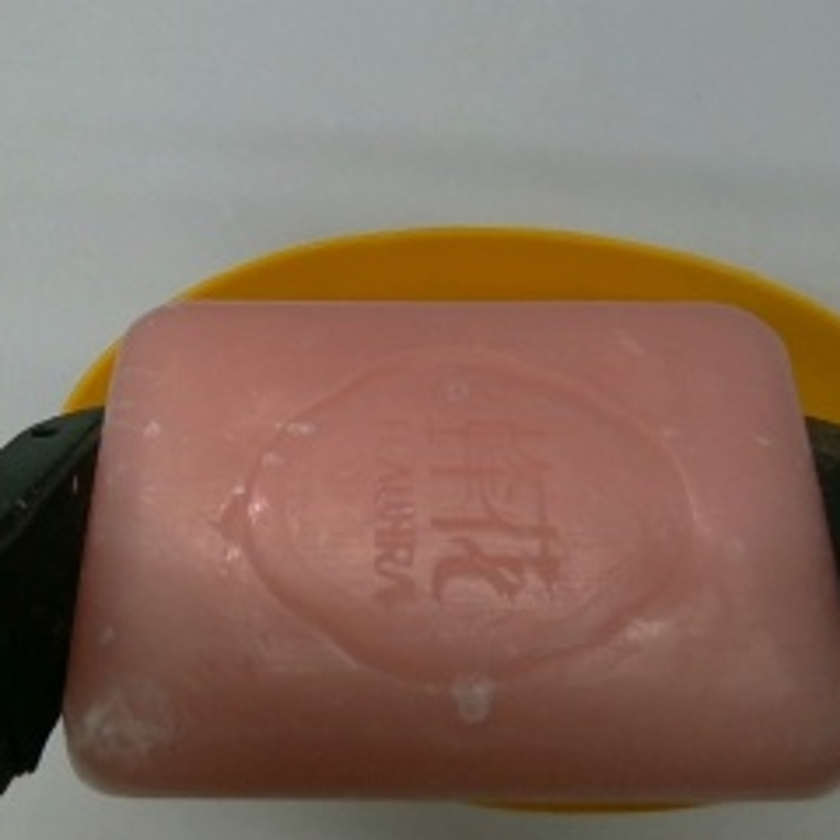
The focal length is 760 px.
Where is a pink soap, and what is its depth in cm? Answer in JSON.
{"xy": [460, 586], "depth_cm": 7.0}
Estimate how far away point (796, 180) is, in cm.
16.4
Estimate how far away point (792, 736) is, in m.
0.068
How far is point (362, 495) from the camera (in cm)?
7.4
